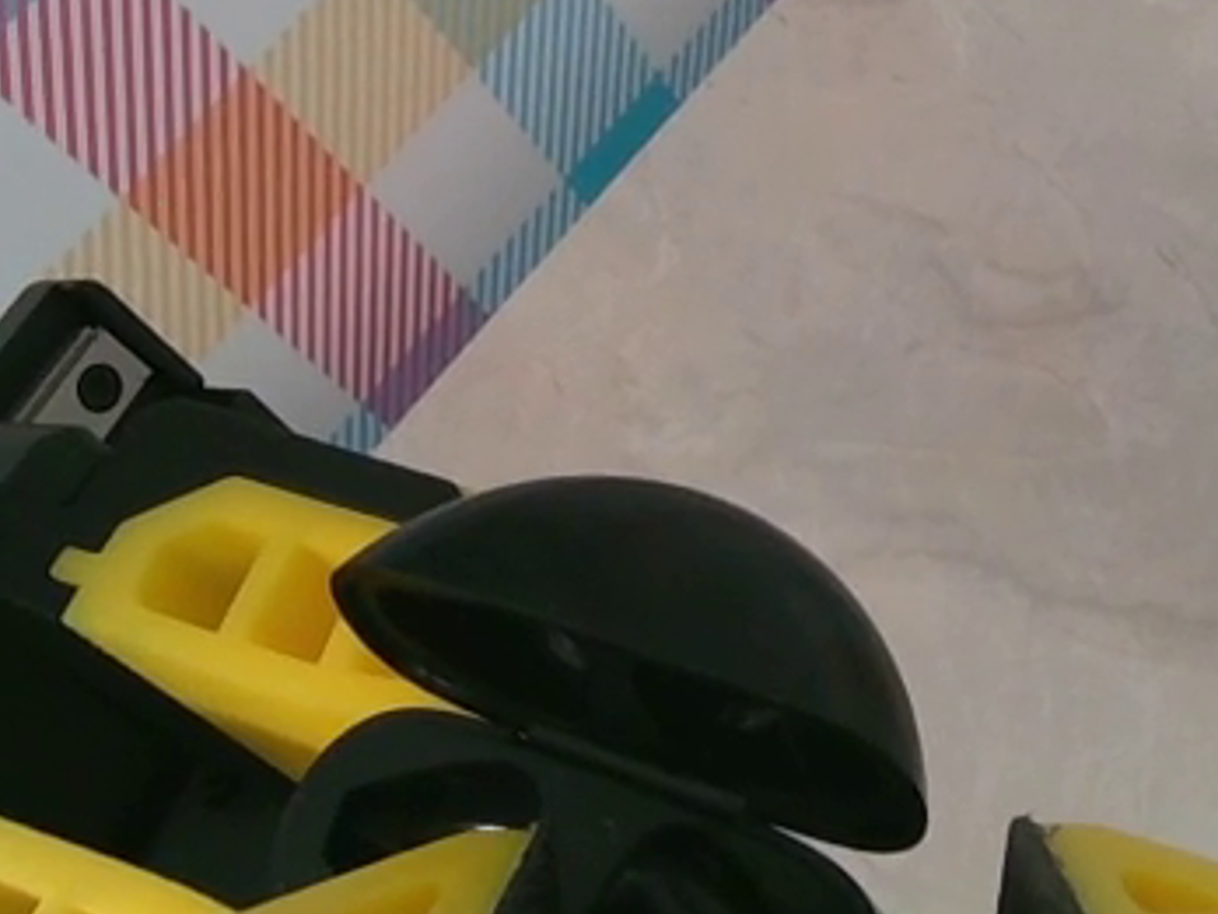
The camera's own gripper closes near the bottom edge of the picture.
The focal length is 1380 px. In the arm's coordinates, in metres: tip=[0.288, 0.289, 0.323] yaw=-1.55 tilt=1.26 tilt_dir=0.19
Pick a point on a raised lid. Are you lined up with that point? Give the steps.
Raised lid: at (642, 642)
Where the gripper would land if lowered vertically: (792, 908)
Gap right in the picture ≈ -0.003 m
Gap up in the picture ≈ 0.012 m
Picture right, in the arm's axes = (cos(yaw), sin(yaw)) = (cos(-1.55), sin(-1.55)) = (0.021, -1.000)
Picture up, in the arm's axes = (-sin(yaw), cos(yaw)) = (1.000, 0.021)
Move = gap right * picture right + gap up * picture up = -0.003 * (0.021, -1.000) + 0.012 * (1.000, 0.021) = (0.012, 0.003) m
New position = tip + move = (0.288, 0.289) + (0.012, 0.003) = (0.300, 0.292) m
Length of the move = sqrt(0.012^2 + 0.003^2) = 0.012 m
Lined up (within 0.02 m)? 0.012 < 0.02, so yes
